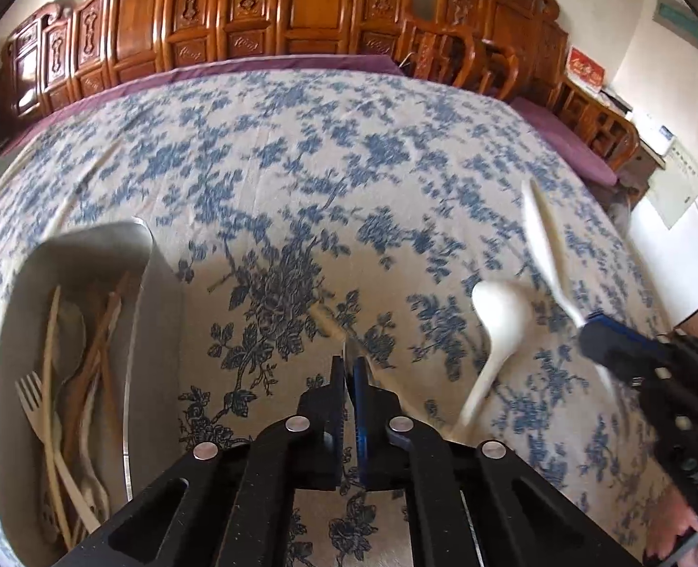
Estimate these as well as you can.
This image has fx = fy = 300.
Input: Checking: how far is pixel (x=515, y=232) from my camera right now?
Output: 9.6 in
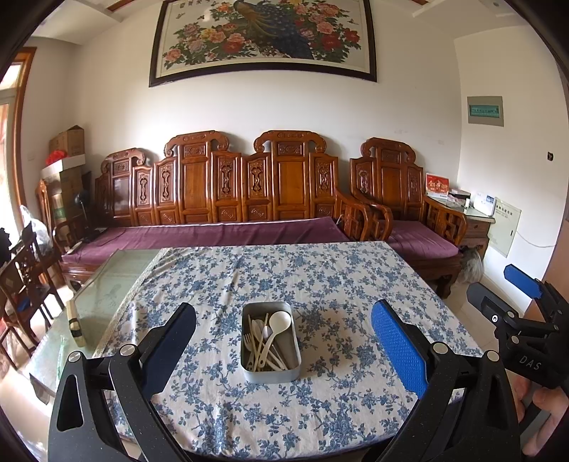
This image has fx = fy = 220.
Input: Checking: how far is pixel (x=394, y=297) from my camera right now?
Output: 24.6 in
